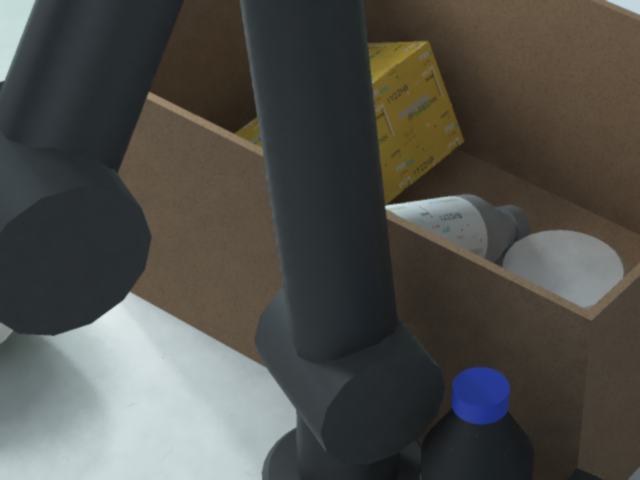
[request] How far is the surface at (295,461) from me, looking through this camera?
[reply] In camera coordinates, the surface at (295,461) has a depth of 1.37 meters.
[request] Guess how far the surface at (242,46) is from the lens.
[reply] The z-distance from the camera to the surface at (242,46) is 1.58 meters.
[request] How far from the camera would you say the surface at (313,432) is?
[reply] From where the picture was taken, the surface at (313,432) is about 1.29 meters away.
[request] Give an estimate of the distance between the surface at (394,358) and the surface at (295,461).
[reply] The distance from the surface at (394,358) to the surface at (295,461) is 0.14 meters.
[request] the camera and the surface at (143,129) less than 0.95 meters apart?
[reply] No.
